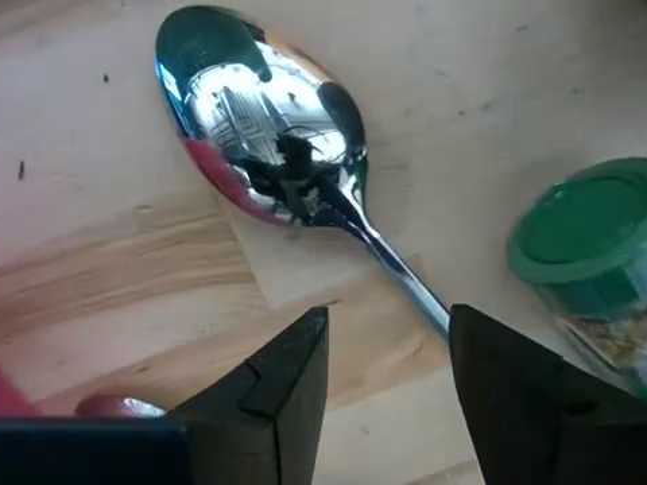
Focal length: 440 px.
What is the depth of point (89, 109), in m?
0.11
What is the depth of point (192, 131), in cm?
11.0
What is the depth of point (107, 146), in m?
0.11
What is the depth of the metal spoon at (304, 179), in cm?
11.5
